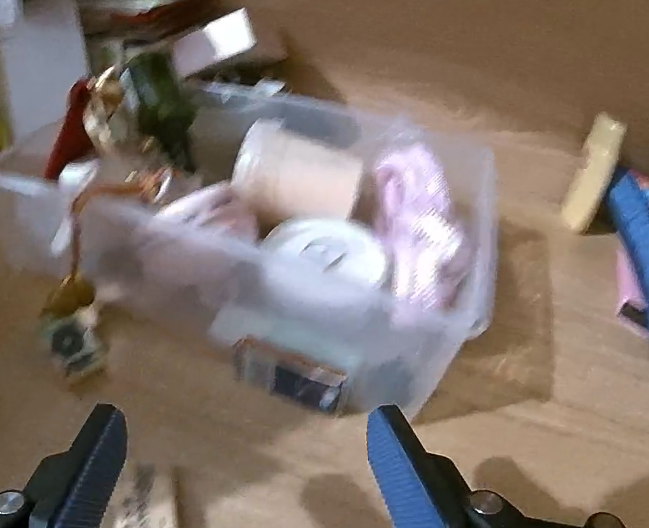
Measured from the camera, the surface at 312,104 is 11 in away.
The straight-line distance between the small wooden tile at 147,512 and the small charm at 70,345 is 4 in.
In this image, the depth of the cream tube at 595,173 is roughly 12 in.
